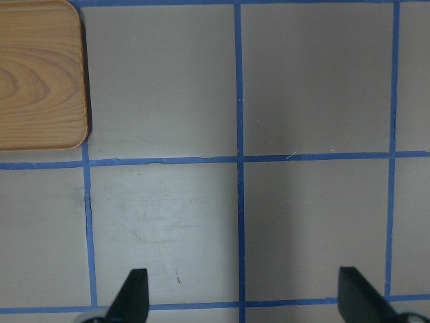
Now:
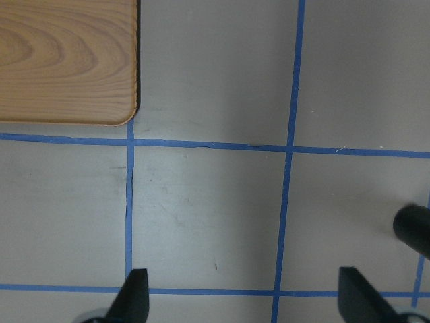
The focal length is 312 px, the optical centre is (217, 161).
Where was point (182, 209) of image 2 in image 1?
[140, 225]
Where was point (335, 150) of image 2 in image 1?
[286, 156]
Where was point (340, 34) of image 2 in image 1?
[278, 46]
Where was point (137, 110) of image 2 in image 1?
[89, 132]
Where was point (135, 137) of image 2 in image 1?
[90, 158]
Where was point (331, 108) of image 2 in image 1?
[277, 117]
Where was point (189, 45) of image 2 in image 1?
[134, 68]
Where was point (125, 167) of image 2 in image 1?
[82, 188]
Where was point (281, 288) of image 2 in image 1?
[246, 299]
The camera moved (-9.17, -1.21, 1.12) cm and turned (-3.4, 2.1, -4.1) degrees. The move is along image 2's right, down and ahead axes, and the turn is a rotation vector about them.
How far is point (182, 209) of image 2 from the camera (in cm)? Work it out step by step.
In image 1: (140, 225)
Lens distortion: small
Corrected for the turn = (140, 225) rotated by (3.4, -2.1, 4.1) degrees = (125, 200)
Parallax in x = 125 - 182 = -57 px
Pixels from centre = 125 - 217 = -92 px
Depth = (focal length * move right - pixels from centre * move ahead) / parallax = (312 * (-9.17) - (-92) * 1.12) / (-57) = (-2861.04 - (-103.04)) / (-57) = -2758 / (-57) = 48.4 cm
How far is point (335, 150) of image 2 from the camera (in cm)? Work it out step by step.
In image 1: (286, 156)
Lens distortion: small
Corrected for the turn = (286, 156) rotated by (3.4, -2.1, 4.1) degrees = (275, 142)
Parallax in x = 275 - 335 = -60 px
Pixels from centre = 275 - 217 = 58 px
Depth = (focal length * move right - pixels from centre * move ahead) / parallax = (312 * (-9.17) - 58 * 1.12) / (-60) = (-2861.04 - 64.96) / (-60) = -2926 / (-60) = 48.8 cm
